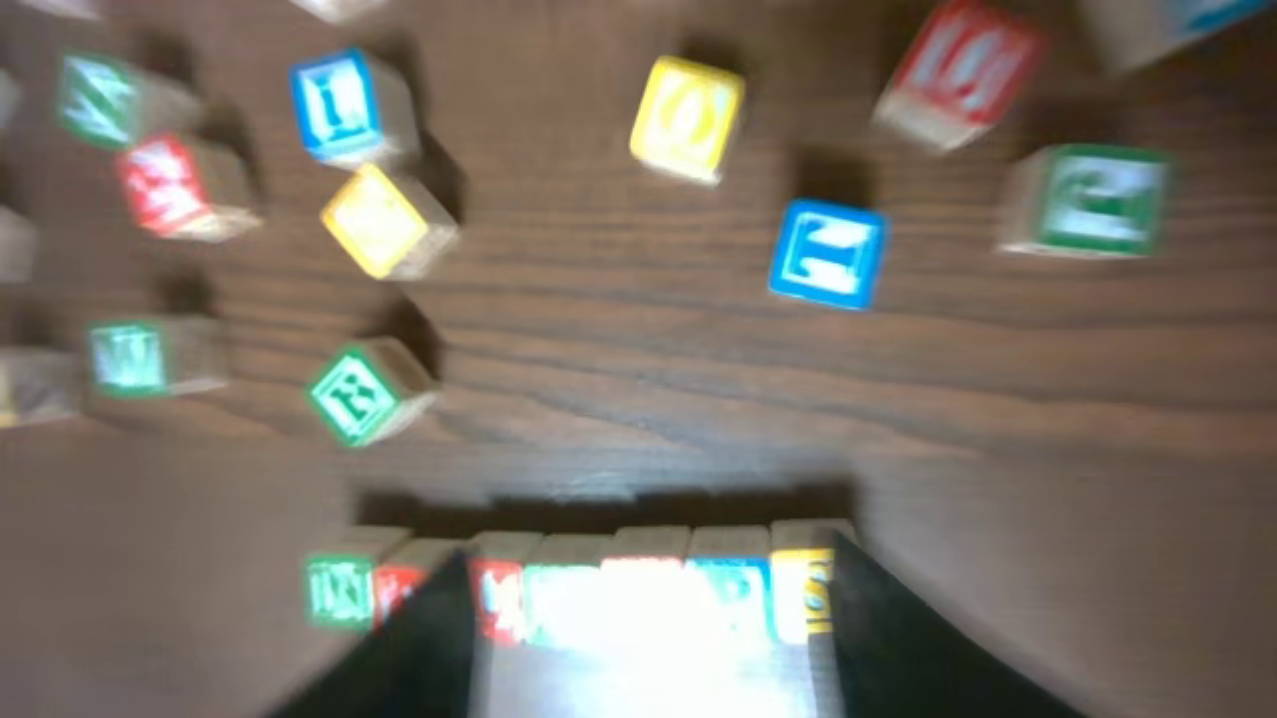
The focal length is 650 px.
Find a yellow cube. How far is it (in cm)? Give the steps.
Pixel: (392, 226)
Endpoints: (348, 183), (429, 265)
Span in the image = sqrt((429 - 348)^2 + (265 - 183)^2) = 115 px
Actual span: about 4.1 cm
Distance = focal length * actual span / span in the image = 650 * 4.1 / 115 = 23.2 cm
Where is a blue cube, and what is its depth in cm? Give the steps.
Pixel: (827, 262)
Endpoints: (778, 242), (879, 265)
Span in the image = sqrt((879 - 778)^2 + (265 - 242)^2) = 104 px
Actual span: about 3.2 cm
Distance = focal length * actual span / span in the image = 650 * 3.2 / 104 = 20.0 cm
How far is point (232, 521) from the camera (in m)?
0.297
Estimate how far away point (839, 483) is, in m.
0.242
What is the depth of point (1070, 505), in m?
0.227
